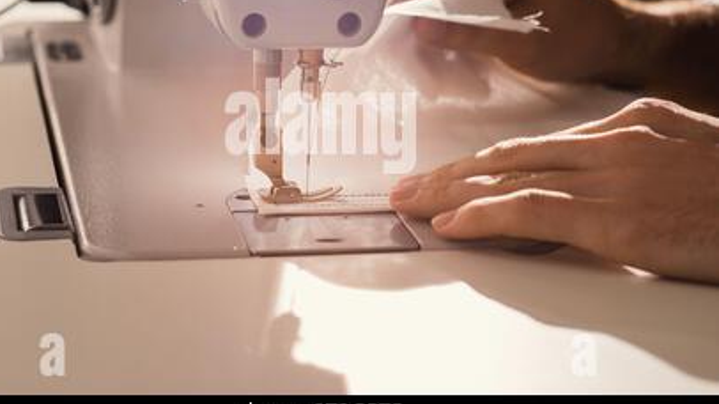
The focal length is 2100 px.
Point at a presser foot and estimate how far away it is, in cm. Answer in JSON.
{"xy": [298, 195], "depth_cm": 76.6}
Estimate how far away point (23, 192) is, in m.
0.78
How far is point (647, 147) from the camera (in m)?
0.74
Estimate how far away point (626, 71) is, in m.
0.97
